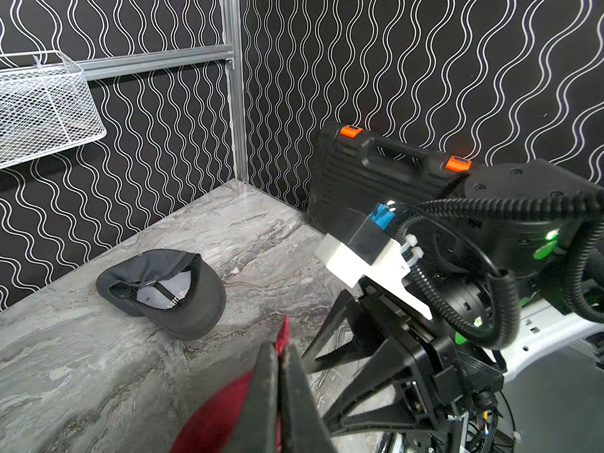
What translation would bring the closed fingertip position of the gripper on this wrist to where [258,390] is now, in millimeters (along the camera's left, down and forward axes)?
(4, -3, -25)

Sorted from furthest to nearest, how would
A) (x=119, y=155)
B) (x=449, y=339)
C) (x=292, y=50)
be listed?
(x=292, y=50), (x=119, y=155), (x=449, y=339)

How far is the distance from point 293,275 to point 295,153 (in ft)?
1.178

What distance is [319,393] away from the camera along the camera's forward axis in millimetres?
451

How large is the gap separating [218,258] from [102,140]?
14.61 inches

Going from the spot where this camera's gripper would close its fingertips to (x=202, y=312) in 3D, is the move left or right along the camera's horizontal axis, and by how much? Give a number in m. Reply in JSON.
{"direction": "left", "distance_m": 0.202}

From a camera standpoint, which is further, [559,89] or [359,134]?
[359,134]

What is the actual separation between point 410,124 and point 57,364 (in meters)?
0.808

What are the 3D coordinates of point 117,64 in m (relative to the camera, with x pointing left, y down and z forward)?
(0.393, -0.323, 0.493)

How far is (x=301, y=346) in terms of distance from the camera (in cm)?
50.8

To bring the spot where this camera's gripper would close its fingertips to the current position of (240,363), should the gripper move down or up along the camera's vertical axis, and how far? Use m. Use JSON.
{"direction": "down", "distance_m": 0.190}

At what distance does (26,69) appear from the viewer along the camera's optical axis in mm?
382

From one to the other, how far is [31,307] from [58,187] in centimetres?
24.3

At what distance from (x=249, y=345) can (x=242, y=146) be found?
2.116 ft

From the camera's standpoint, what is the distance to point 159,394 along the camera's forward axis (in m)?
0.419

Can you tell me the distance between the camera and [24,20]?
0.374 meters

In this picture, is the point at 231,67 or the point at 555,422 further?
the point at 231,67

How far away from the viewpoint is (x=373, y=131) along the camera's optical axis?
1.984ft

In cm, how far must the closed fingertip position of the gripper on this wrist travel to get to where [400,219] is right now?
13.3

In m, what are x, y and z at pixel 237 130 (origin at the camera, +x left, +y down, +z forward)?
(0.229, -0.318, 0.864)

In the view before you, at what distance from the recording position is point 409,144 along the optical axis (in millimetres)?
559

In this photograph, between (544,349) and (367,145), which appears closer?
(544,349)

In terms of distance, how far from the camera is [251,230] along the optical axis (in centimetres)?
73.6

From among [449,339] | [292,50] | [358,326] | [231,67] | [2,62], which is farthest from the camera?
[231,67]

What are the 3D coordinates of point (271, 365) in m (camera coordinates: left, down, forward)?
(0.010, 0.041, 0.081)

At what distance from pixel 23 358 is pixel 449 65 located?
2.997 feet

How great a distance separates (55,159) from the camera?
18.65 inches
